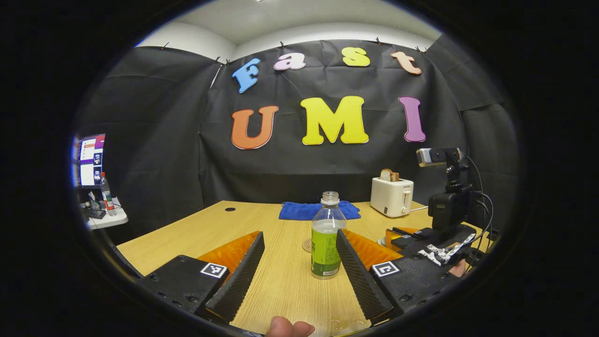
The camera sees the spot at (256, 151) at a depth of 76 centimeters.
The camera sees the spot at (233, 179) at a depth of 79 centimeters.
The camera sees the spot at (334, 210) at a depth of 22 centimeters.
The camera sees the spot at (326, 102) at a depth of 69 centimeters.
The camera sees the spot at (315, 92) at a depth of 70 centimeters.
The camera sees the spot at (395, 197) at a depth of 46 centimeters.
